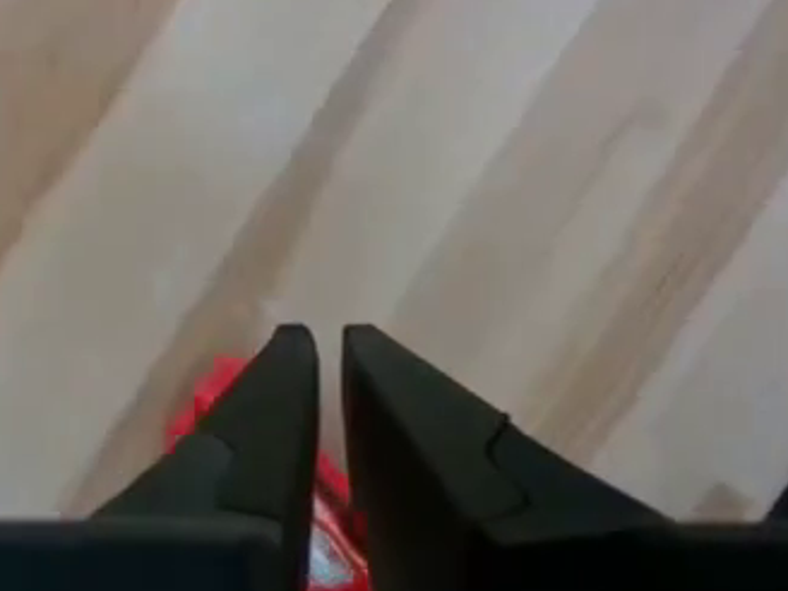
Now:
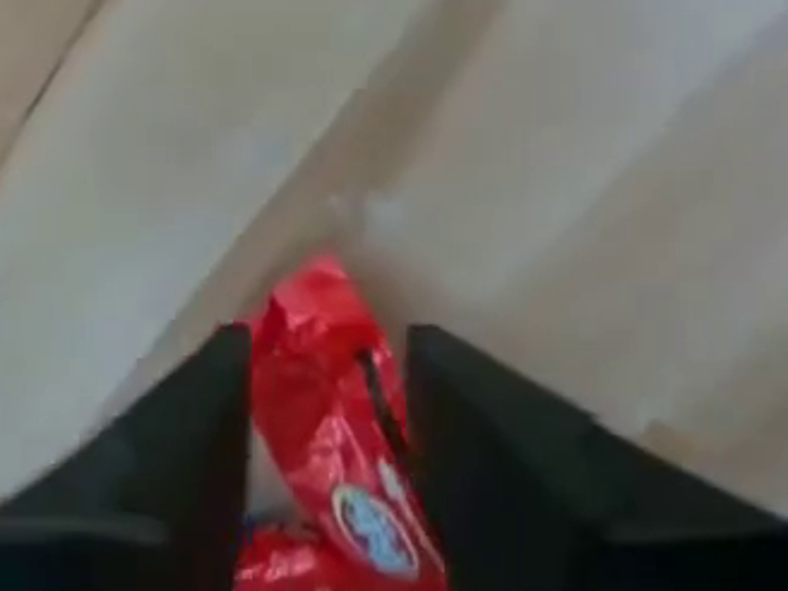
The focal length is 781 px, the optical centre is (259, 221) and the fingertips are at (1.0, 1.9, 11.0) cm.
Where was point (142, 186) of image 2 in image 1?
[87, 314]
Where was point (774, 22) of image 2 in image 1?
[499, 154]
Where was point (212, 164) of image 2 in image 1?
[142, 290]
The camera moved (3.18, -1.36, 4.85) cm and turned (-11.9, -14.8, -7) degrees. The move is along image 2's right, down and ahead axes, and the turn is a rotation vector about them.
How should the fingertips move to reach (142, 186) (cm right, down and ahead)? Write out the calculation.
Same point in image 1: (87, 314)
Lens distortion: small
With the camera's turn undone = (87, 314) rotated by (11.9, 14.8, 7) degrees = (292, 141)
Parallax in x = 292 − 142 = 150 px
Pixels from centre = 292 − 259 = 33 px
Depth = (focal length × move right − pixels from centre × move ahead) / parallax = (781 × 3.18 − 33 × 4.85) / 150 = (2483.58 − 160.05) / 150 = 2323.53 / 150 = 15.5 cm
Right of the camera = (x − centre x) × depth / focal length = (142 − 259) × 15.5 / 781 = -2.3 cm
Down from the camera = (y − centre y) × depth / focal length = (186 − 221) × 15.5 / 781 = -0.7 cm
From the fingertips = (right, down, depth) − fingertips = (-2.3, -0.7, 15.5) − (1.0, 1.9, 11.0) = (-3.3, -2.6, 4.5) cm
Would closing now pinch that exact spot? no
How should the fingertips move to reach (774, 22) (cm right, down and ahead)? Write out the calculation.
Same point in image 1: (499, 154)
Lens distortion: small
With the camera's turn undone = (499, 154) rotated by (11.9, 14.8, 7) degrees = (779, 14)
Parallax in y = 14 − 22 = -8 px, too small to triangulate
Depth by eye ≈ 13.1 cm
Right of the camera ≈ 8.8 cm
Down from the camera ≈ -3.4 cm
From the fingertips = (right, down, depth) − fingertips = (8.8, -3.4, 13.1) − (1.0, 1.9, 11.0) = (7.8, -5.3, 2.1) cm
Would closing now pinch that exact spot? no
